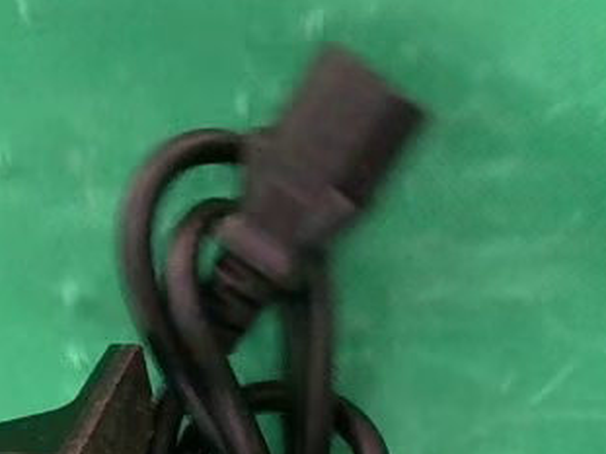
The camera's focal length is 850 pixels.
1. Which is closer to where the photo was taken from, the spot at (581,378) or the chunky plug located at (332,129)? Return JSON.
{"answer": "chunky plug located at (332,129)"}
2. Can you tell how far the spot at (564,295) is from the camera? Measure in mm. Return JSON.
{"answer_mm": 180}
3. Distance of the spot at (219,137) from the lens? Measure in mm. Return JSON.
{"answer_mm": 163}
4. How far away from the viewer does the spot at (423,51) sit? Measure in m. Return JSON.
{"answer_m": 0.171}
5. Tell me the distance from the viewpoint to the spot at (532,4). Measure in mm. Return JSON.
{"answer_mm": 169}
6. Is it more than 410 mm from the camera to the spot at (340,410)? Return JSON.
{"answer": false}
